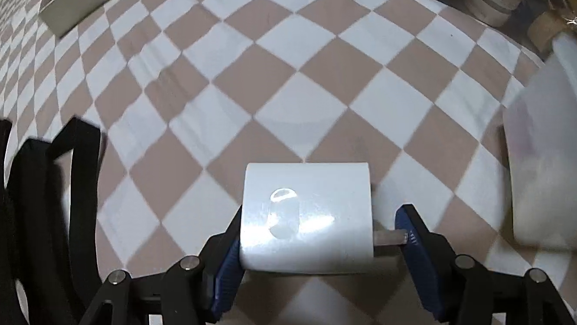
width of the white charger block - 5cm.
